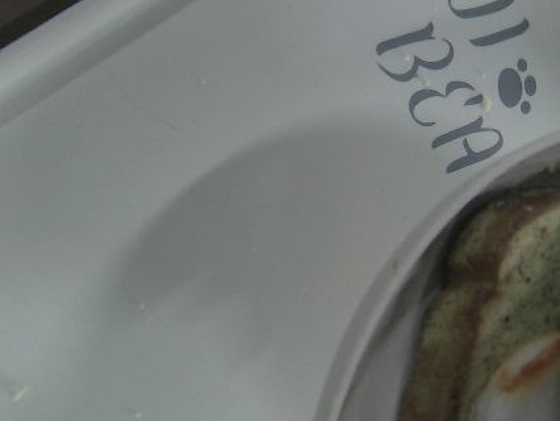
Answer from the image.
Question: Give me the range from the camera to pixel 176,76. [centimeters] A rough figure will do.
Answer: That's 18 cm.

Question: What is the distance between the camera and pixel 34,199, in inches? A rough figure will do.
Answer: It's roughly 7 in from the lens.

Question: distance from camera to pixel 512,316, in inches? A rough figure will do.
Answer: The camera is 6 in from pixel 512,316.

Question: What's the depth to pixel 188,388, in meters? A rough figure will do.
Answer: Pixel 188,388 sits about 0.19 m away.

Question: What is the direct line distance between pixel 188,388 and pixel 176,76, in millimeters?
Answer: My estimate is 97 mm.

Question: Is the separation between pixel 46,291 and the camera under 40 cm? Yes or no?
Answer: Yes.

